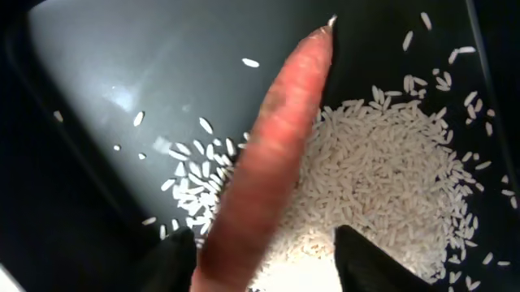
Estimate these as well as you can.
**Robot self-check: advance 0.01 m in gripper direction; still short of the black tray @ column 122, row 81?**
yes

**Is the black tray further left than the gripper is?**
yes

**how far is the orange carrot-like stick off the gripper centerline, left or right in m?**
0.003 right

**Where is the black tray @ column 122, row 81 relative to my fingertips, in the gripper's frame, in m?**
0.052 left / 0.051 up / 0.029 forward

